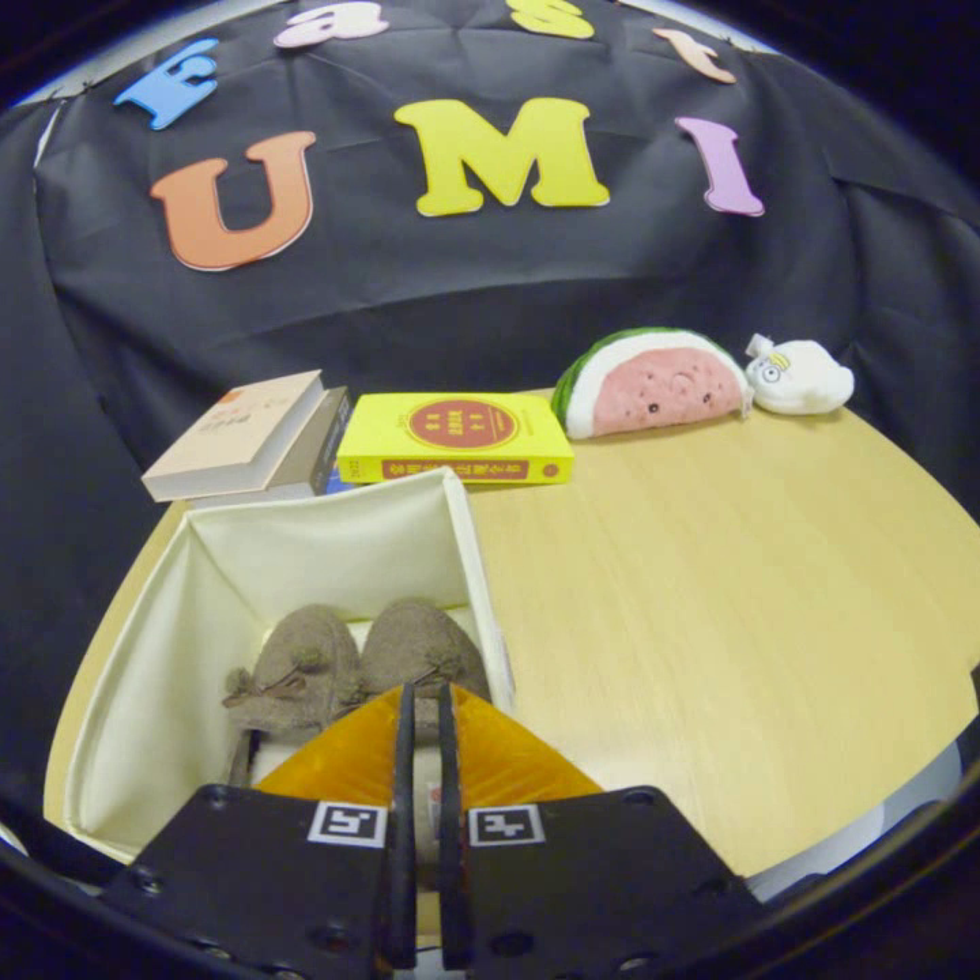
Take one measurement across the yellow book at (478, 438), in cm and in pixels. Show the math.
Real size ≈ 26.3 cm
Endpoints: (342, 438), (566, 438)
Size in pixels = 566 - 342 = 224 px
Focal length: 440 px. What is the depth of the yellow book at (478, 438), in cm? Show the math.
Depth = focal length × real size / size in pixels = 440 × 26.3 / 224 = 51.7 cm
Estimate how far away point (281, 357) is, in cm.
74.3
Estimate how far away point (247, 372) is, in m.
0.751
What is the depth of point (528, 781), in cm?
8.0
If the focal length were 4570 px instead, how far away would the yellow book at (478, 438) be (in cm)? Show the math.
Depth = focal length × real size / size in pixels = 4570 × 26.3 / 224 = 536.6 cm
